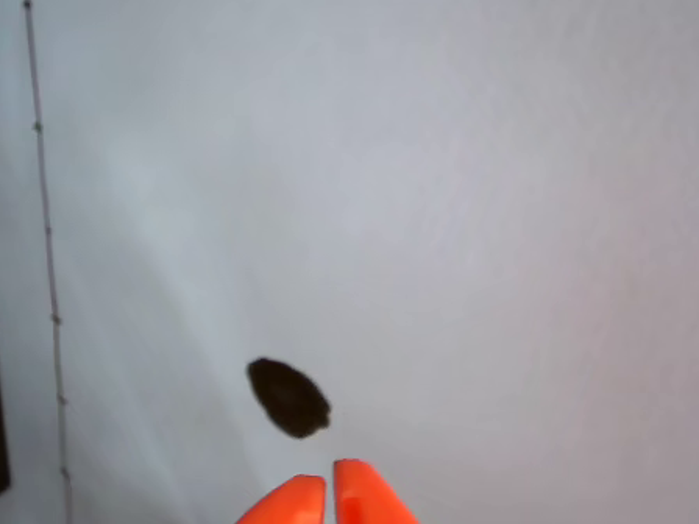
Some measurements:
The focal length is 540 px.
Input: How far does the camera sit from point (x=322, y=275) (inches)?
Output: 4.6 in from the camera.
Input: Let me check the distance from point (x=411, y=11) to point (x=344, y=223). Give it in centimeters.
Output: ~4.1 cm
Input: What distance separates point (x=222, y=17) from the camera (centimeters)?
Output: 11.1 cm from the camera.
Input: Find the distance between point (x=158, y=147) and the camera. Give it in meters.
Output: 0.134 m.
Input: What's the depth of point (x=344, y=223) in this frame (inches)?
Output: 4.3 in.
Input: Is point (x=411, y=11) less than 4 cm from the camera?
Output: no
